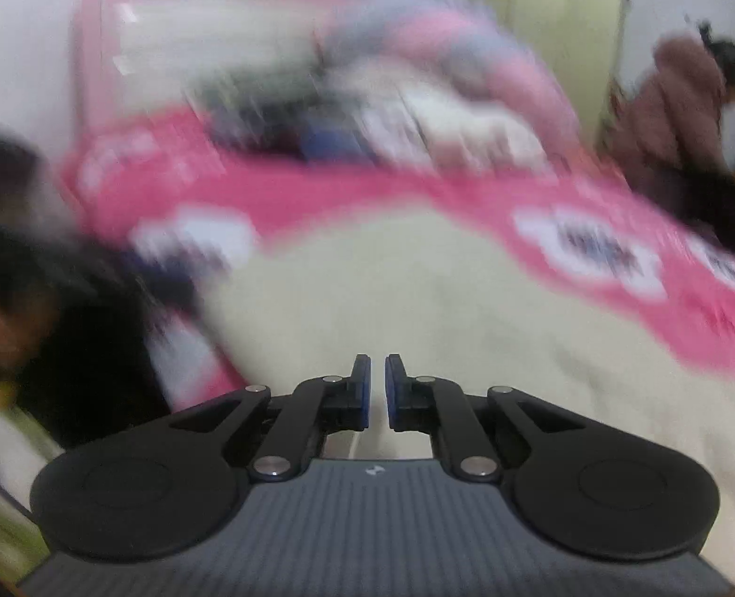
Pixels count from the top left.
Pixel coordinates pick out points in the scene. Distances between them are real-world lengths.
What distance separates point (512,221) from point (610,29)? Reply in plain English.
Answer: The segment joining point (512,221) and point (610,29) has a length of 207.9 centimeters.
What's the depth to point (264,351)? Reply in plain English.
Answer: Seen from the camera, point (264,351) lies at a depth of 22.2 centimeters.
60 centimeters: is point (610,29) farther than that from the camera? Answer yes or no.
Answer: yes
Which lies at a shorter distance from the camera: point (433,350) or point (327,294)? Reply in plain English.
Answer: Of point (327,294) and point (433,350), the one nearer the lens is point (433,350).
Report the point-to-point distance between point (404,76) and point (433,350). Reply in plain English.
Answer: Between point (404,76) and point (433,350), the distance is 79.6 centimeters.
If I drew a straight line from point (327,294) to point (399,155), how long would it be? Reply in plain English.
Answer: In the real scene, point (327,294) and point (399,155) are separated by 42.3 centimeters, point to point.
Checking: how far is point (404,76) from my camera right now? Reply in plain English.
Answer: From the lens, point (404,76) is about 75.4 centimeters away.
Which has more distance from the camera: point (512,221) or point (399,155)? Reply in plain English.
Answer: As for point (399,155) and point (512,221), the farther away is point (399,155).
